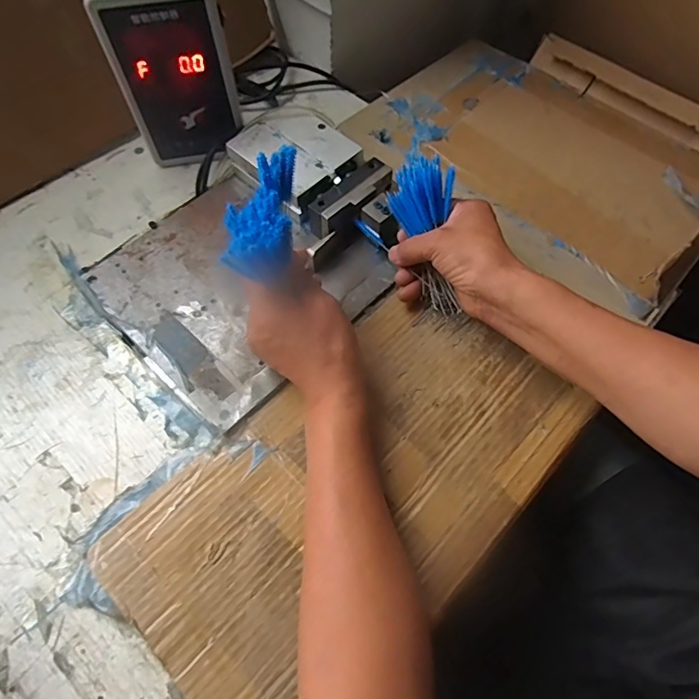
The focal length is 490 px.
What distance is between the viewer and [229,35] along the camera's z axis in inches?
24.72

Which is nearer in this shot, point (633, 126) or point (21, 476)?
point (21, 476)

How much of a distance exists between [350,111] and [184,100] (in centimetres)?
21.5

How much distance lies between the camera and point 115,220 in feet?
1.777

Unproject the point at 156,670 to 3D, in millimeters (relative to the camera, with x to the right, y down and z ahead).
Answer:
(-132, 220, 340)

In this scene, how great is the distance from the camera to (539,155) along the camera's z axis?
57.7 cm

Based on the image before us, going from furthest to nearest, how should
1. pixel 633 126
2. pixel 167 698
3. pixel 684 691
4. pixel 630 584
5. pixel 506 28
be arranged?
pixel 506 28
pixel 633 126
pixel 630 584
pixel 684 691
pixel 167 698

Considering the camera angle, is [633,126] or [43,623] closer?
[43,623]

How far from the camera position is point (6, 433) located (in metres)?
0.425

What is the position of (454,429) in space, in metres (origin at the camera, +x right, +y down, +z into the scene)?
(0.089, 0.069, 0.418)

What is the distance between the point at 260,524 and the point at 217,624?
7.2cm

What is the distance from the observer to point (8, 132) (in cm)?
53.9

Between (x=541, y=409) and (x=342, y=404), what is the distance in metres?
0.186

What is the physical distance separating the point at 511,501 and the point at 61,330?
0.435m

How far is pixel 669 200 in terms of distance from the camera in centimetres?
54.2

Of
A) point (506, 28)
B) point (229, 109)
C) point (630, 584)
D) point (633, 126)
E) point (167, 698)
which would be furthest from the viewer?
point (506, 28)

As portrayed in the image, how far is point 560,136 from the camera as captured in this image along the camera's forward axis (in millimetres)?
599

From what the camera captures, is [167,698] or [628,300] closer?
[167,698]

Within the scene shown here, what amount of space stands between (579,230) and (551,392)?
0.662 feet

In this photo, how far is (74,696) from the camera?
33.4 cm

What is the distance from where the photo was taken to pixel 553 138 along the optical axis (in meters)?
0.595

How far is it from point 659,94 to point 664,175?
0.372 ft

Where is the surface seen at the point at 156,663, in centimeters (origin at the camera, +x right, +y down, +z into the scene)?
(-13.3, 21.7, 34.2)
